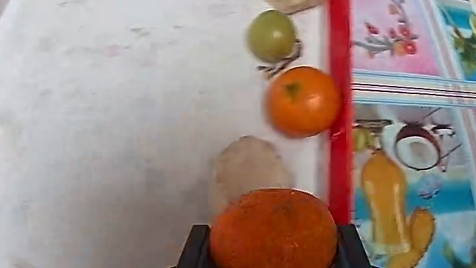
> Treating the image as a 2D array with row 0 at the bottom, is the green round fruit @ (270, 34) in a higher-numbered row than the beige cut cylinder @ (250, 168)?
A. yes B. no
A.
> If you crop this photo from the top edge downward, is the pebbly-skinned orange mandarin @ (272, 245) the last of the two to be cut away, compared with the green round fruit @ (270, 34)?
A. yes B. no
A.
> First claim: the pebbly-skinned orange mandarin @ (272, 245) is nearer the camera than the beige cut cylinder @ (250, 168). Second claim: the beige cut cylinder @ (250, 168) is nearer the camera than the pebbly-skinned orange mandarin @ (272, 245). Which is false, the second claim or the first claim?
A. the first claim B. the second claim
B.
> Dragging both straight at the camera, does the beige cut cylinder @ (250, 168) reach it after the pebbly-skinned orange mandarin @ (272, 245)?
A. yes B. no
A.
